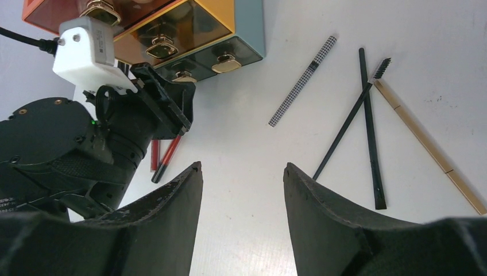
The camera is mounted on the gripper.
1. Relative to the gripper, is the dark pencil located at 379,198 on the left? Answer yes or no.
no
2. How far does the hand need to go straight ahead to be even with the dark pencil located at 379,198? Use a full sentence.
The fingertips would draw level with the dark pencil located at 379,198 after a forward move of 26 mm.
